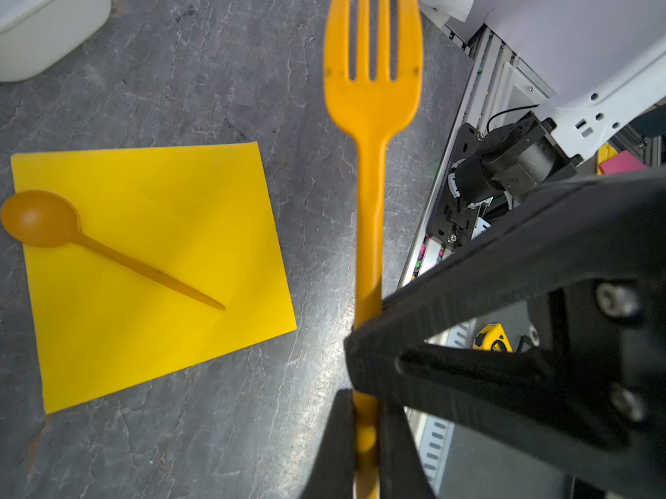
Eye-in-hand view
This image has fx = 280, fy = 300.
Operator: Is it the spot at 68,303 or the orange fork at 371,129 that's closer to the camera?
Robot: the orange fork at 371,129
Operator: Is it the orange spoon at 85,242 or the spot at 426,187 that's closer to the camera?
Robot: the orange spoon at 85,242
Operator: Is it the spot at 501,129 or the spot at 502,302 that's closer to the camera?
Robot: the spot at 502,302
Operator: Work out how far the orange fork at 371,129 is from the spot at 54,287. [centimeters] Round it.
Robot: roughly 30 centimeters
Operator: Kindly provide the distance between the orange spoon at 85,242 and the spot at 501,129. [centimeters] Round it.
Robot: roughly 43 centimeters
